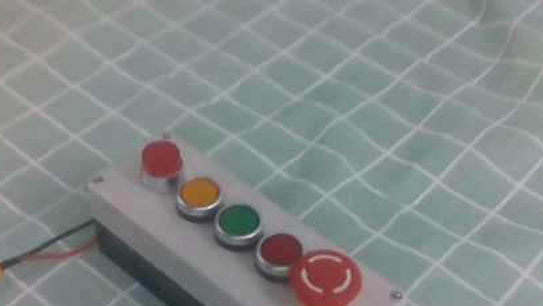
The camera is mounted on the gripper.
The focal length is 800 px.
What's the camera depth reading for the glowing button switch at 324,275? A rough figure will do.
Roughly 45 cm.
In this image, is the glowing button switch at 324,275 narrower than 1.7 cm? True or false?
False.
